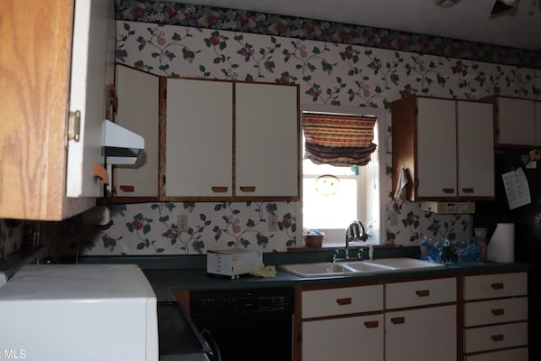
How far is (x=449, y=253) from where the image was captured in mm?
3405

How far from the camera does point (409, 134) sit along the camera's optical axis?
11.3ft

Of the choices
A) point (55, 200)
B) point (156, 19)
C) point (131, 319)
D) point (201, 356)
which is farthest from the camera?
point (156, 19)

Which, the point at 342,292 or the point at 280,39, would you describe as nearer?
the point at 342,292

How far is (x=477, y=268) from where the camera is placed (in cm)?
320

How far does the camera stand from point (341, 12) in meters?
3.32

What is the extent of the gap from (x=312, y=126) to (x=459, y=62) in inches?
57.6

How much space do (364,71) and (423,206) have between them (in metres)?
1.14

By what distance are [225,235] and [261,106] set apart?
90 centimetres

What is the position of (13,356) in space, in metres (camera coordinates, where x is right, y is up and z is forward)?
(-0.48, -0.33, 0.87)

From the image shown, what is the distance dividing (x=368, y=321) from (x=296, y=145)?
3.86 ft

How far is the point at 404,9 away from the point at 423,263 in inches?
70.7

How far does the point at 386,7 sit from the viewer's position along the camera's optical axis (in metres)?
3.23

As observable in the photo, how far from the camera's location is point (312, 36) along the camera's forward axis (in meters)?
3.45

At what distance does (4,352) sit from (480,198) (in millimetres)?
3383

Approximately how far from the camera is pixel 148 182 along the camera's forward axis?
8.83 ft

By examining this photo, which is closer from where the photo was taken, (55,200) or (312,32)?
(55,200)

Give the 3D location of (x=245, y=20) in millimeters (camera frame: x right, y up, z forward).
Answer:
(-178, 1127, 3285)

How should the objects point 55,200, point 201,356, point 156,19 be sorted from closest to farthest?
1. point 55,200
2. point 201,356
3. point 156,19

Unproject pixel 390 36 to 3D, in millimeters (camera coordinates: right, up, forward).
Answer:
(942, 1130, 3675)

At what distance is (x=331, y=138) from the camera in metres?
3.51

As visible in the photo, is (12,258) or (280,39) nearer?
(12,258)

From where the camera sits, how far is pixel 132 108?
8.52 ft
